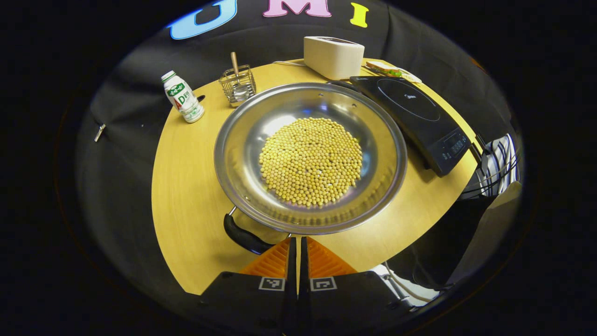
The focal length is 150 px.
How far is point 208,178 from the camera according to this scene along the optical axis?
257 mm

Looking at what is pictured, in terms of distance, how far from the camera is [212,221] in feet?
0.71

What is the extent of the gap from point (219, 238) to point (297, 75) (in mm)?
571

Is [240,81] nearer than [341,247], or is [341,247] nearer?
[341,247]

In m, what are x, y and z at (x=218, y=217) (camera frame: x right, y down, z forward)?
(-0.136, 0.091, 0.221)

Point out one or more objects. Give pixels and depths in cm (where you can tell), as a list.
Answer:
- wooden table [186,186]: 24.8 cm
- wide steel pot [242,136]
- black induction cooktop [420,116]
- spoon [238,87]: 29.7 cm
- small bottle [182,97]: 25.1 cm
- white toaster [333,56]

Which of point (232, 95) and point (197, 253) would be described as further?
point (232, 95)

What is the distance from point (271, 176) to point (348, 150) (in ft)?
0.44

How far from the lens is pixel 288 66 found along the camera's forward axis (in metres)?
0.47

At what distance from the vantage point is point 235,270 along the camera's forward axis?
176 mm

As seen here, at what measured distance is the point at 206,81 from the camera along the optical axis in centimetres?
48.2

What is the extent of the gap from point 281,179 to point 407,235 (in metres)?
0.25

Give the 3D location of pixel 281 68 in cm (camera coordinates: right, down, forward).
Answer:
(-6.0, -45.9, 46.2)

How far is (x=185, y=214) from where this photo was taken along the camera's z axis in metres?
0.22

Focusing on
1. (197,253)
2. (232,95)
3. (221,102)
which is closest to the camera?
(197,253)

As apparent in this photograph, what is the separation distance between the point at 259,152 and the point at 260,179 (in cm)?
5.5

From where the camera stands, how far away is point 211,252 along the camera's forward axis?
190 millimetres

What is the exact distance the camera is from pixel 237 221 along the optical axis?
0.712 feet
